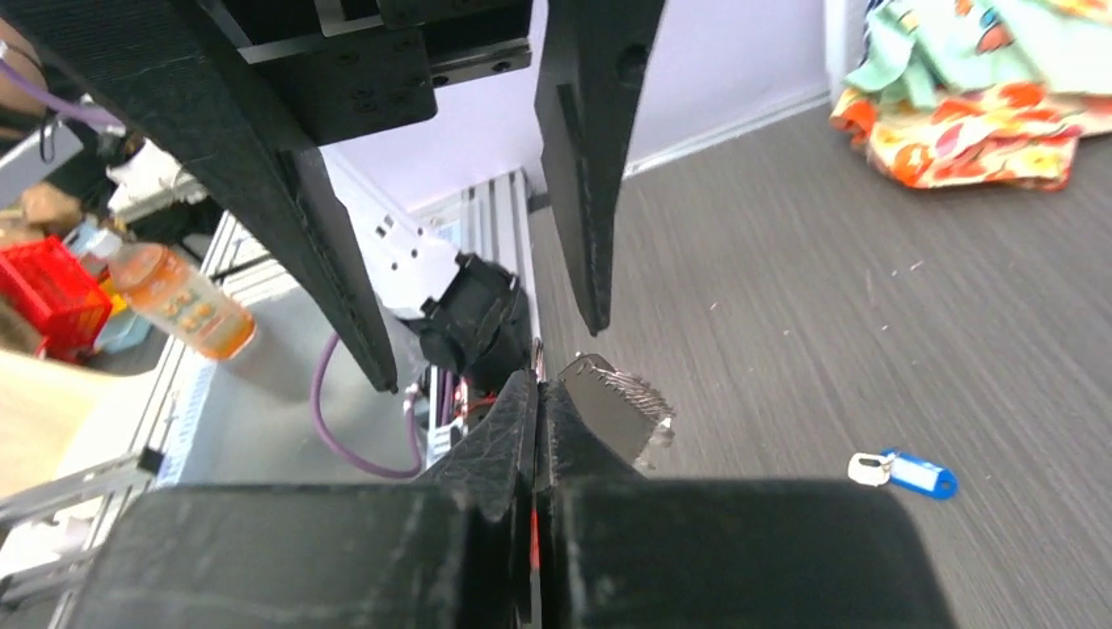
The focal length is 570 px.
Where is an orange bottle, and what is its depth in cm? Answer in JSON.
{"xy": [164, 288], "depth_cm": 65.7}
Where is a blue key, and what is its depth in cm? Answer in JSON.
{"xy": [921, 477], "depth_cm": 37.5}
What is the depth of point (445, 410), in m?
0.57
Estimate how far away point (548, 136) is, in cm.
15.7
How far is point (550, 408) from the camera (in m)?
0.12
